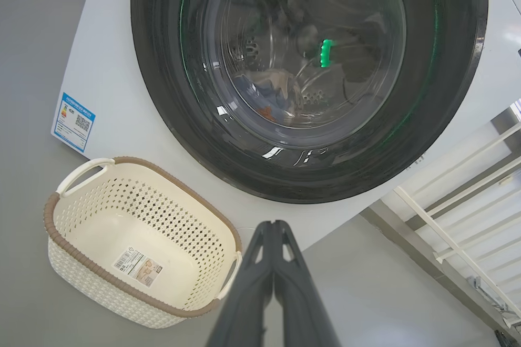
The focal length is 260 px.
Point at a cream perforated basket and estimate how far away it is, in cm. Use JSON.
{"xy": [144, 245], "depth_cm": 50.9}
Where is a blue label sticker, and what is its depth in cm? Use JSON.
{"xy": [73, 125], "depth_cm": 47.7}
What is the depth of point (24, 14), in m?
0.68
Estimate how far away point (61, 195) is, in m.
0.34
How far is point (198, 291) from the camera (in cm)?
47.3
